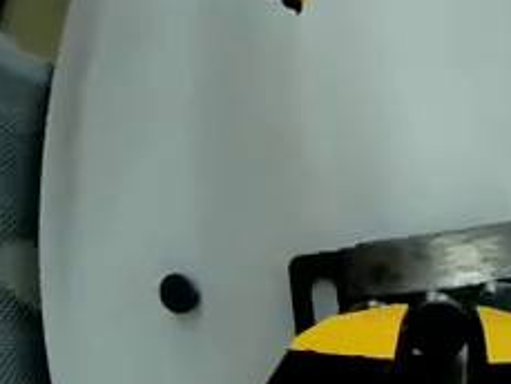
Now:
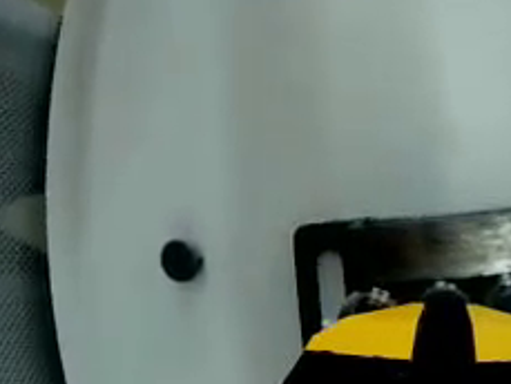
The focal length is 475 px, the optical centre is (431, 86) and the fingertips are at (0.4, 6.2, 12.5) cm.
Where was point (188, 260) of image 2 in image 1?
[187, 293]
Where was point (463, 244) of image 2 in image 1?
[449, 257]
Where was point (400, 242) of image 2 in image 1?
[391, 259]
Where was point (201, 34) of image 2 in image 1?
[192, 78]
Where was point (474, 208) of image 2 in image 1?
[457, 227]
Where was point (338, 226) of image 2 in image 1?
[331, 255]
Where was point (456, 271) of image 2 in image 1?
[445, 282]
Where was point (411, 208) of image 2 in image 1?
[398, 230]
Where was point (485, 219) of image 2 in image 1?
[469, 235]
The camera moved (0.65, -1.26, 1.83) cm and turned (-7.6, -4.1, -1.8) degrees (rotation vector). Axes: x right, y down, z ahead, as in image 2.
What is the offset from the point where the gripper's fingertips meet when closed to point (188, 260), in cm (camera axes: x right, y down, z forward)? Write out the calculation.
Match in image 1: (187, 293)
Lens distortion: too large to triangulate
Depth by eye ≈ 17.3 cm
Right of the camera ≈ -10.3 cm
Down from the camera ≈ 7.4 cm
Offset = (right, down, depth) - fingertips = (-10.3, 7.4, 17.3) - (0.4, 6.2, 12.5) = (-10.7, 1.2, 4.8) cm
Between the fingers? no
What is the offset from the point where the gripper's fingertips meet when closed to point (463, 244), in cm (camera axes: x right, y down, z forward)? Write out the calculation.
Match in image 1: (449, 257)
Lens distortion: small
Without the rotation = (449, 257) rotated by (7.6, 4.1, 1.8) degrees = (478, 190)
Parallax in y = 190 - 244 = -54 px
Pixels from centre = 190 - 86 = 104 px
Depth = (focal length × move down - pixels from centre × move ahead) / parallax = (475 × (-1.26) - 104 × 1.83) / (-54) = (-598.5 - 190.32) / (-54) = -788.82 / (-54) = 14.6 cm
Right of the camera ≈ 1.0 cm
Down from the camera ≈ 5.1 cm
Offset = (right, down, depth) - fingertips = (1.0, 5.1, 14.6) - (0.4, 6.2, 12.5) = (0.6, -1.1, 2.1) cm
Between the fingers? no
